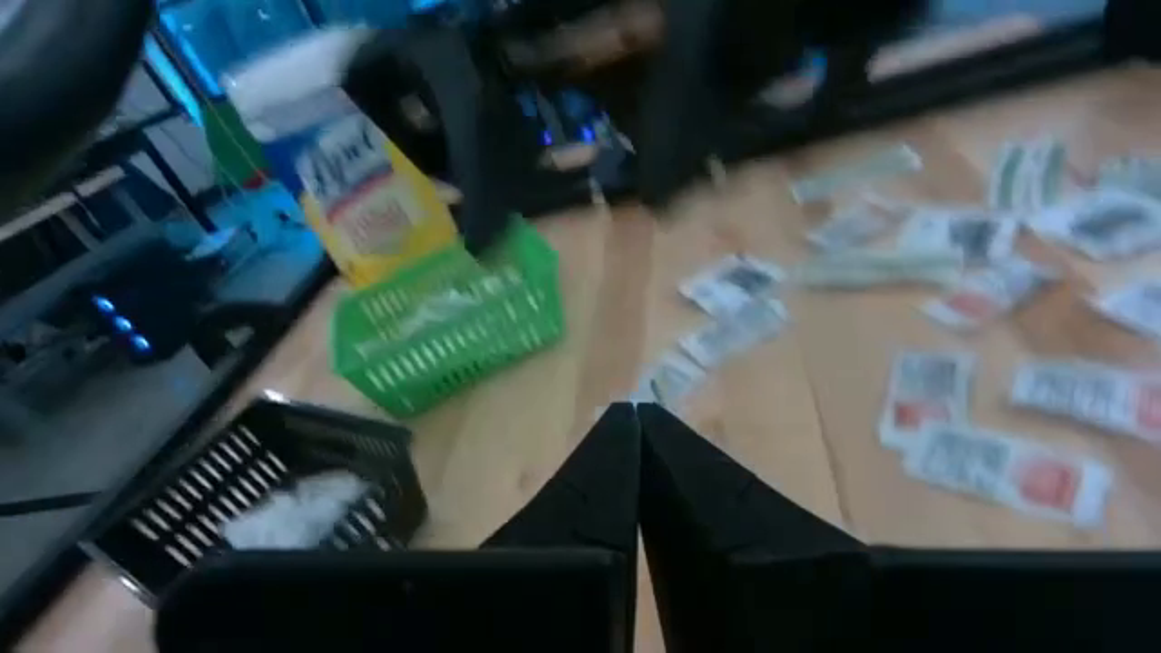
Q1. Do you know how wide the green bin is (centimetres)? Roughly is fine. Return JSON.
A1. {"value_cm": 14}

Q2. Tell me how far into the scene the green bin sits, measured from the camera. Give it in centimetres. Roughly is fine. Return JSON.
A2. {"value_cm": 36}

